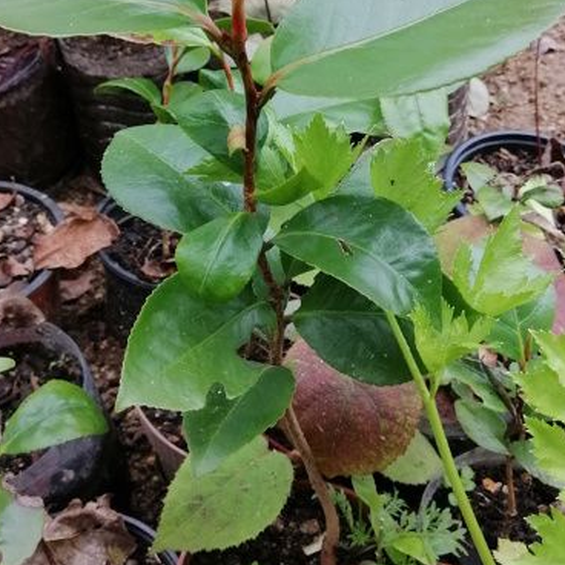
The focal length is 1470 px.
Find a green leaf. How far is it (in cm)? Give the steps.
Location: (367, 251)
Edge pixels: (294, 217), (439, 283)
Apparent span = sqrt((439 - 294)^2 + (283 - 217)^2) = 159 px
Actual span ≈ 6.5 cm
Distance = focal length * actual span / apparent span = 1470 * 6.5 / 159 = 60.1 cm
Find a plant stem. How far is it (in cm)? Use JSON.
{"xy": [447, 455], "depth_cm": 64.1}
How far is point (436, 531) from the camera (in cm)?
76.8
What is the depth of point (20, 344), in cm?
93.5
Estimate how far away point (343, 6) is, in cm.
58.3
